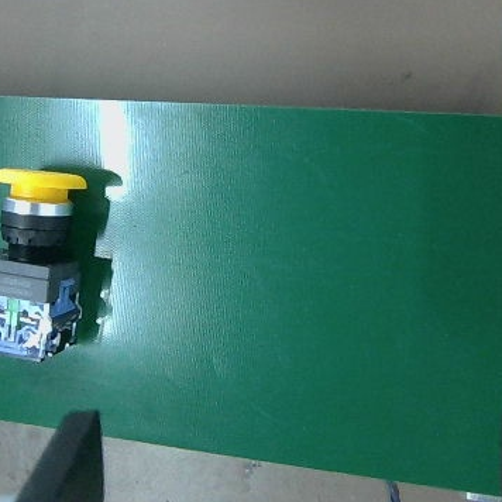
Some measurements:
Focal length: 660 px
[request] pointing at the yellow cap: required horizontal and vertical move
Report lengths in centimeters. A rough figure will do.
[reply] 11 left, 4 up
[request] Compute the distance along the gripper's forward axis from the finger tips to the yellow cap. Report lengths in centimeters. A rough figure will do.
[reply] 13
